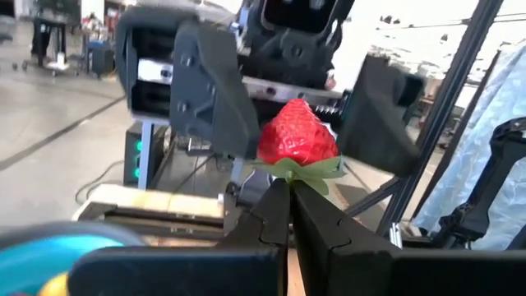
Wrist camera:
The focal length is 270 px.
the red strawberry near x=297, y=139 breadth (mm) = 30
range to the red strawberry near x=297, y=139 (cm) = 11.5
